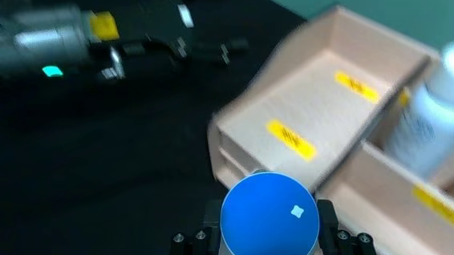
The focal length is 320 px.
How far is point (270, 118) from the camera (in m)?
0.297
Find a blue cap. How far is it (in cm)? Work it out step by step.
Pixel: (271, 221)
Opposite edges: (219, 223), (319, 227)
Span in the image = √((319 − 219)² + (227 − 223)²) = 100 px
True span ≈ 4.8 cm
Distance = focal length × true span ÷ span in the image = 320 × 4.8 ÷ 100 = 15.4 cm
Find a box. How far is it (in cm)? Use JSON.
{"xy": [321, 105], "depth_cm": 31.1}
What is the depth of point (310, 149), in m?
0.274
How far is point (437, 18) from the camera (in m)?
0.414
